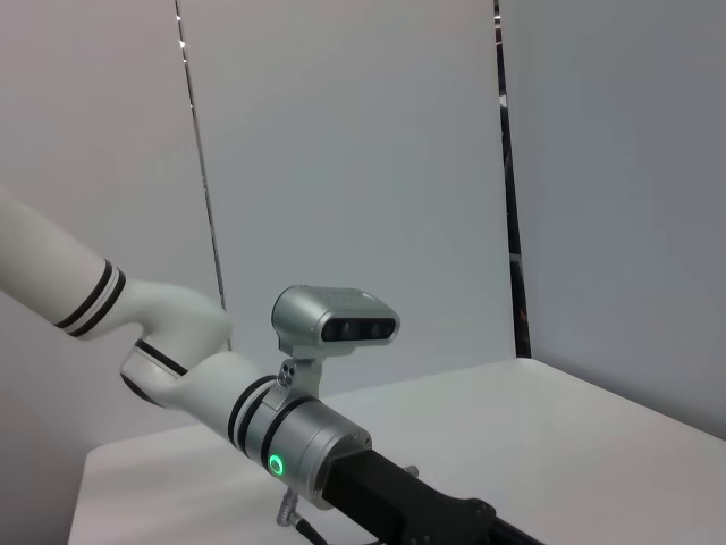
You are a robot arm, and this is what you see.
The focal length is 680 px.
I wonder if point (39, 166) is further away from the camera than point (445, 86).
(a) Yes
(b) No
b
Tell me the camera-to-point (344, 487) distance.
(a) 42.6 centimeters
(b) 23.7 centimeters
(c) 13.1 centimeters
a
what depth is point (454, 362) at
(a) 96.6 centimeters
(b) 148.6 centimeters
a
